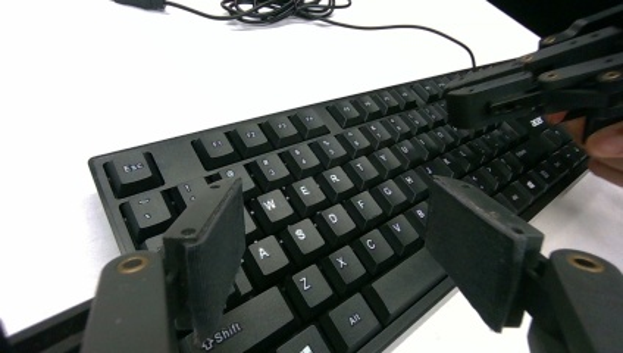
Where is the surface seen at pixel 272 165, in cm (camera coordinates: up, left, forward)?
(0.6, 1.9, 15.6)

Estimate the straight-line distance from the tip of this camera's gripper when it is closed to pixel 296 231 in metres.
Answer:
0.034

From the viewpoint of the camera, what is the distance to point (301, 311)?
123 mm

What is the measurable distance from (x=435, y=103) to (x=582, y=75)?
9.4cm

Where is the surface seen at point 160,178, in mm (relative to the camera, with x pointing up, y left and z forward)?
(-1, 66, 140)

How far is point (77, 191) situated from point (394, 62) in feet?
0.883

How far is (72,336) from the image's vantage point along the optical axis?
10.8cm

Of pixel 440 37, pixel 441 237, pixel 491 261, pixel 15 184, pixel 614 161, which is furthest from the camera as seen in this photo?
pixel 440 37

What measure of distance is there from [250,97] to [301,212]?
0.335 ft

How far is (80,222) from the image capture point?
13.5 cm

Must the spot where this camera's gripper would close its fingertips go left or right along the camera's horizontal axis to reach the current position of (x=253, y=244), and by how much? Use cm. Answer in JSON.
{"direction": "left", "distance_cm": 3.3}

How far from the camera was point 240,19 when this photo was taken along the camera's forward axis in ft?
0.859

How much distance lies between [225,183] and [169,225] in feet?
0.159

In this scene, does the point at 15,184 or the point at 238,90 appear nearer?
the point at 15,184

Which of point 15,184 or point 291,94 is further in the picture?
point 291,94

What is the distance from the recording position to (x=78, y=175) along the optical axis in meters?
0.147

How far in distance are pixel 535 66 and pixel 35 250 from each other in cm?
25.8

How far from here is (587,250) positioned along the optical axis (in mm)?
218

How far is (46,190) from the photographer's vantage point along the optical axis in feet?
0.456

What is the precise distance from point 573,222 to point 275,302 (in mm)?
236

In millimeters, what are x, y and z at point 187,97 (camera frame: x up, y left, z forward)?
(49, 77, 197)

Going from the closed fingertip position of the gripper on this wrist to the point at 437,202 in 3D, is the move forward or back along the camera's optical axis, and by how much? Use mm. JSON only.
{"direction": "back", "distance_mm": 21}

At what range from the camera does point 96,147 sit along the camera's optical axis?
0.159m

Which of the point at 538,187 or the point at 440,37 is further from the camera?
the point at 440,37

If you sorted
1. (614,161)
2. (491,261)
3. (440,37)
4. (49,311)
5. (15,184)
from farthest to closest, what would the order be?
(440,37), (614,161), (15,184), (49,311), (491,261)

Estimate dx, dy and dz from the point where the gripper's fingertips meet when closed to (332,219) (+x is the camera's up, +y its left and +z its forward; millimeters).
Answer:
(-12, 0, 34)

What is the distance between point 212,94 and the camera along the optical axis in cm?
20.6
